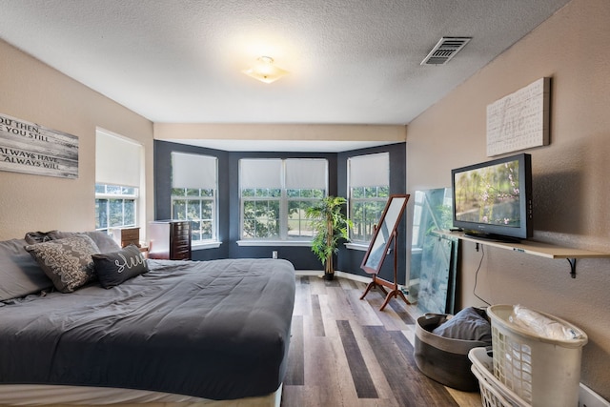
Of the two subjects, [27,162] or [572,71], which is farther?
[27,162]

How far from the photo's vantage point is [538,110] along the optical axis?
1.79m

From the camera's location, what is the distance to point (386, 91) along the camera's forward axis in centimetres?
290

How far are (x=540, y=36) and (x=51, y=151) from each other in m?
3.99

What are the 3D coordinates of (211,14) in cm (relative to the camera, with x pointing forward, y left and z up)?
(173, 60, 122)

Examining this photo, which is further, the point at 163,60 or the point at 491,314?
the point at 163,60

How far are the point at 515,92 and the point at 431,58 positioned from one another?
2.23ft

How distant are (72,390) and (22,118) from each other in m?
2.21

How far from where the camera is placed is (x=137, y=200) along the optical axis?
3762 mm

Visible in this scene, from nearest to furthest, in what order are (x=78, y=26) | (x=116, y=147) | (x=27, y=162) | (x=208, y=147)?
1. (x=78, y=26)
2. (x=27, y=162)
3. (x=116, y=147)
4. (x=208, y=147)

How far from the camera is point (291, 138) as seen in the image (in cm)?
410

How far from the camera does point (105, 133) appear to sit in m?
3.17

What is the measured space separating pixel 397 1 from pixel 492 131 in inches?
50.5

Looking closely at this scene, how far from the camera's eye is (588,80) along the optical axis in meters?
1.50

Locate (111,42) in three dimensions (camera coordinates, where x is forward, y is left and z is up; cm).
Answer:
(204, 147, 122)

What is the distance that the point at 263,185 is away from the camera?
4.96 metres

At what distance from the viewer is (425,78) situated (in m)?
2.62

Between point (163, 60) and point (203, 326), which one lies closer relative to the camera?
point (203, 326)

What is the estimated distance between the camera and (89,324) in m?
1.35

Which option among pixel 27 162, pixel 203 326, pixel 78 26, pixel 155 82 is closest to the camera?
pixel 203 326

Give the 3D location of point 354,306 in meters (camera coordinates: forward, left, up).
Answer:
(3.41, -0.62, -1.30)

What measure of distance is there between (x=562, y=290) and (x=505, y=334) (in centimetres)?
50

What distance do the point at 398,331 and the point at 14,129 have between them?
383 centimetres
